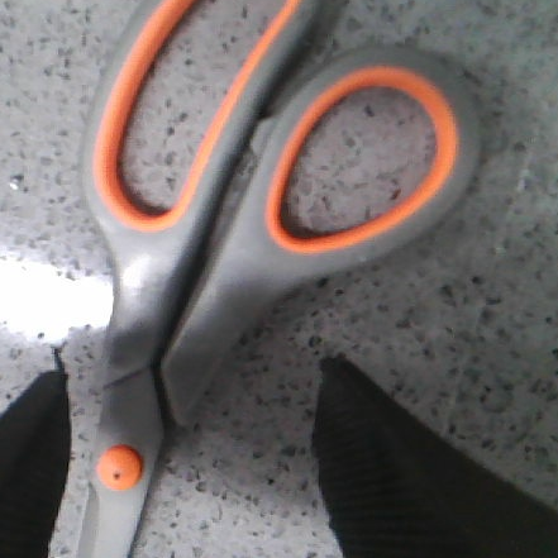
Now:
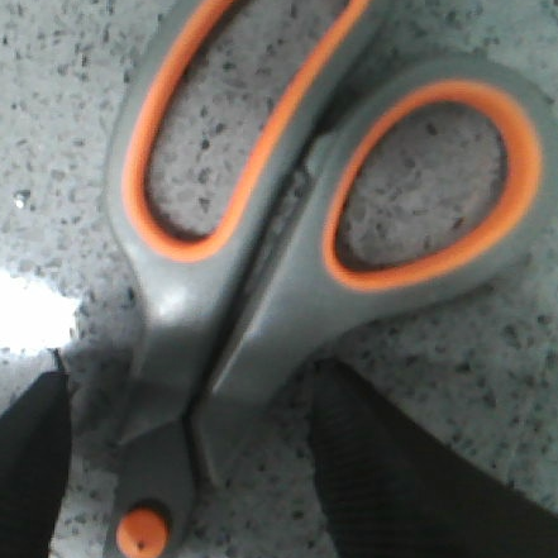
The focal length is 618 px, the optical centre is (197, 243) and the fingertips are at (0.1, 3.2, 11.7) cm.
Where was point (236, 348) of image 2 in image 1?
[195, 306]
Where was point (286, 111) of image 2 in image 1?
[232, 99]
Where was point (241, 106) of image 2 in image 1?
[200, 97]
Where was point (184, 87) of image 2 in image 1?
[150, 82]
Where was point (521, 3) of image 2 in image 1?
out of view
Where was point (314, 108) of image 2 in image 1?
[256, 95]
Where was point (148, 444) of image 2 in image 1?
[123, 392]
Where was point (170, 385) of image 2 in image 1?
[139, 339]
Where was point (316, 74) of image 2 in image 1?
[257, 65]
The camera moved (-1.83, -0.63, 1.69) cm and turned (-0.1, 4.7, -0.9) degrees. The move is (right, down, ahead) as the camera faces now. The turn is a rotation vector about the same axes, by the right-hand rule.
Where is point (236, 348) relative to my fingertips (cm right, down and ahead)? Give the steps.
Match in image 1: (195, 306)
Lens distortion: small
With the camera's turn undone = (195, 306) rotated by (0.1, -4.7, 0.9) degrees = (143, 305)
Shift in x = 143 − 236 = -93 px
Pixels from centre = 143 − 197 = -54 px
Depth = (focal length × move right − pixels from centre × move ahead) ÷ shift = (618 × (-1.83) − (-54) × 1.69) ÷ (-93) = (-1130.94 − (-91.26)) ÷ (-93) = -1039.68 ÷ (-93) = 11.2 cm
Right of the camera = (x − centre x) × depth ÷ focal length = (236 − 197) × 11.2 ÷ 618 = 0.7 cm
Down from the camera = (y − centre y) × depth ÷ focal length = (348 − 243) × 11.2 ÷ 618 = 1.9 cm
Offset = (right, down, depth) − fingertips = (0.7, 1.9, 11.2) − (0.1, 3.2, 11.7) = (0.6, -1.3, -0.5) cm
Between the fingers? maybe
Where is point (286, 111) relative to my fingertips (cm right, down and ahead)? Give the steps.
Match in image 1: (232, 99)
Lens distortion: small
With the camera's turn undone = (232, 99) rotated by (0.1, -4.7, 0.9) degrees = (184, 98)
Shift in x = 184 − 286 = -102 px
Pixels from centre = 184 − 197 = -13 px
Depth = (focal length × move right − pixels from centre × move ahead) ÷ shift = (618 × (-1.83) − (-13) × 1.69) ÷ (-102) = (-1130.94 − (-21.97)) ÷ (-102) = -1108.97 ÷ (-102) = 10.9 cm
Right of the camera = (x − centre x) × depth ÷ focal length = (286 − 197) × 10.9 ÷ 618 = 1.6 cm
Down from the camera = (y − centre y) × depth ÷ focal length = (111 − 243) × 10.9 ÷ 618 = -2.3 cm
Offset = (right, down, depth) − fingertips = (1.6, -2.3, 10.9) − (0.1, 3.2, 11.7) = (1.5, -5.5, -0.8) cm
Between the fingers? no
